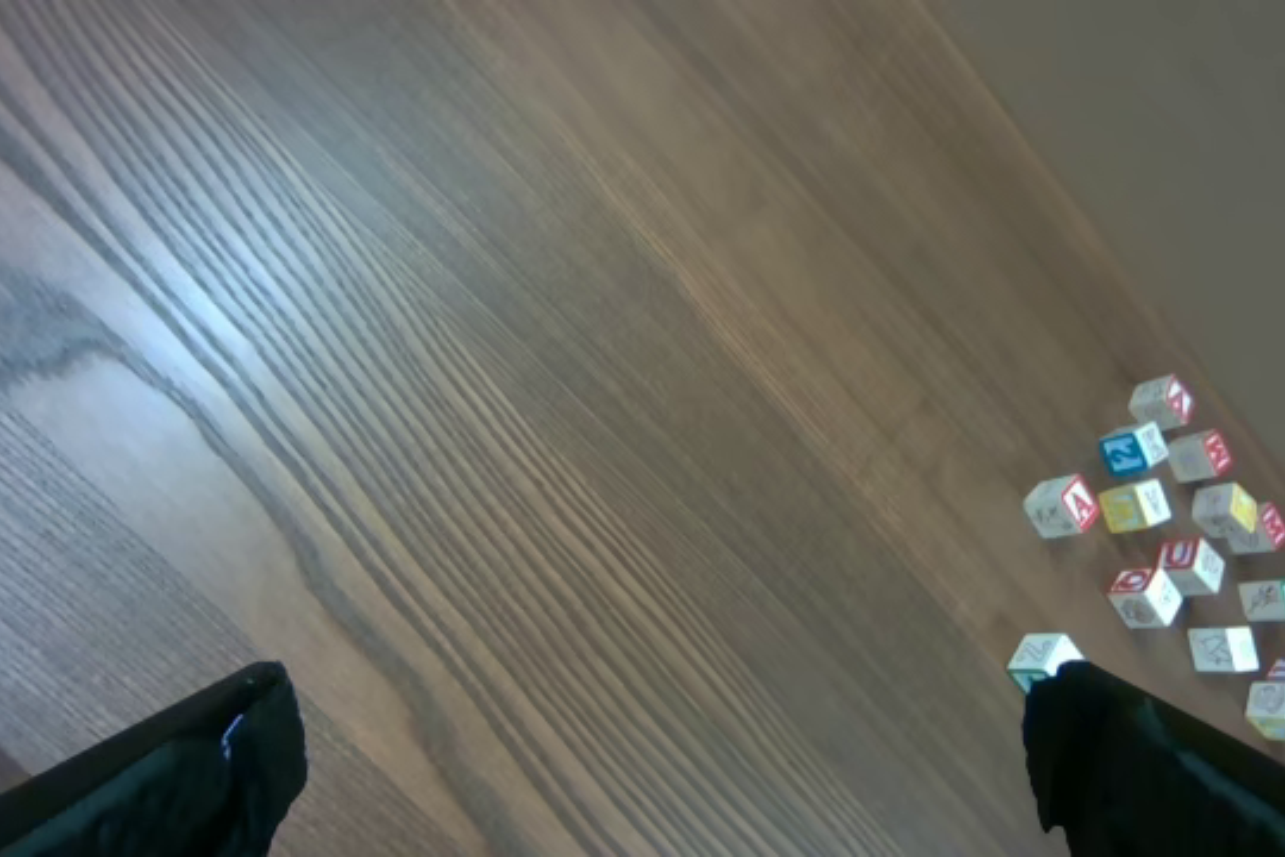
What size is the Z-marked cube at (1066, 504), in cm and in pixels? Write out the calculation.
Real span ≈ 3.9 cm
Edge pixels: (1033, 521), (1089, 493)
Span in pixels = √((1089 − 1033)² + (521 − 493)²) = 63 px
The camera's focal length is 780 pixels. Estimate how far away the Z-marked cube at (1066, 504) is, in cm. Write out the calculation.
Distance = focal length × real span / span in pixels = 780 × 3.9 / 63 = 48.3 cm
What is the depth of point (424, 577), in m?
0.34
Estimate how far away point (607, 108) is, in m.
0.45
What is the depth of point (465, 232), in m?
0.39
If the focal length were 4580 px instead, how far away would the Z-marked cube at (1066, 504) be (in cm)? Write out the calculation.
Distance = focal length × real span / span in pixels = 4580 × 3.9 / 63 = 283.5 cm
